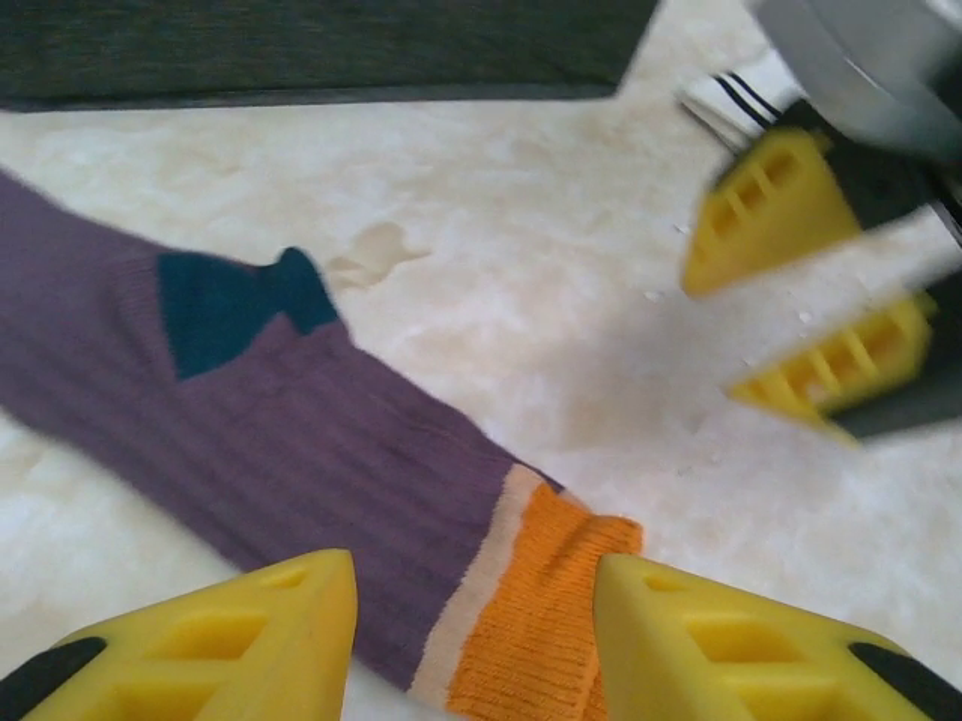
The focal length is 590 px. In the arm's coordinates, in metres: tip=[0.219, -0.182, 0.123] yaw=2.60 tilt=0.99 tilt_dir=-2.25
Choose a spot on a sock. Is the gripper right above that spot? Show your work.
Sock: at (208, 376)
Where the gripper would land: (406, 637)
Gap right in the picture ≈ -0.075 m
Gap up in the picture ≈ 0.081 m
Picture right, in the arm's axes = (cos(yaw), sin(yaw)) = (cos(2.60), sin(2.60)) = (-0.857, 0.516)
Picture up, in the arm's axes = (-sin(yaw), cos(yaw)) = (-0.516, -0.857)
Move = gap right · picture right + gap up · picture up = -0.075 · (-0.857, 0.516) + 0.081 · (-0.516, -0.857) = (0.022, -0.108) m
Goal = tip + move = (0.219, -0.182) + (0.022, -0.108) = (0.241, -0.290) m
Length of the move = √(0.022² + (-0.108)²) = 0.110 m
Lined up (within 0.02 m)? 0.110 ≥ 0.02, so no
